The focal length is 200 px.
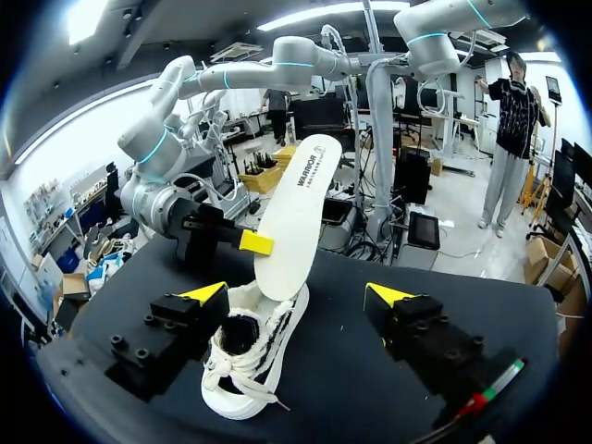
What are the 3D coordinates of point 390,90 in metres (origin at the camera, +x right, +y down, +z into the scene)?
(0.440, -0.601, 0.706)

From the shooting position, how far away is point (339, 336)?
0.24 metres

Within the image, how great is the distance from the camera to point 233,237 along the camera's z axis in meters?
0.25

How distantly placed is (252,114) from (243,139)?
3.140 feet

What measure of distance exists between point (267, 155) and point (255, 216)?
0.90m

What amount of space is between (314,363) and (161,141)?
0.45m

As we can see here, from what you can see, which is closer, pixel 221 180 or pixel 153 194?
pixel 153 194

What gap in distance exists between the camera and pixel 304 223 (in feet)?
0.80

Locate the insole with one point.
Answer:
[294, 217]

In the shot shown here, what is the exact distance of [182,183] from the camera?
1176 mm

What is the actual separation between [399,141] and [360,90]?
1.819 feet

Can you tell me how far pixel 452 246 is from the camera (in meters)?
1.21

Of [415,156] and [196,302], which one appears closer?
[196,302]

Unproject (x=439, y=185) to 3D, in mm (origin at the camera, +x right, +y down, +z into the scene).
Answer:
(1789, -399, 1972)

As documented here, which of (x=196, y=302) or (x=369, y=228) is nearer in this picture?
(x=196, y=302)

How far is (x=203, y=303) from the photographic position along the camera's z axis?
7.4 cm

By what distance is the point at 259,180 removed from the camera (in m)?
2.25

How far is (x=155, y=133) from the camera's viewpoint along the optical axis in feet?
0.88
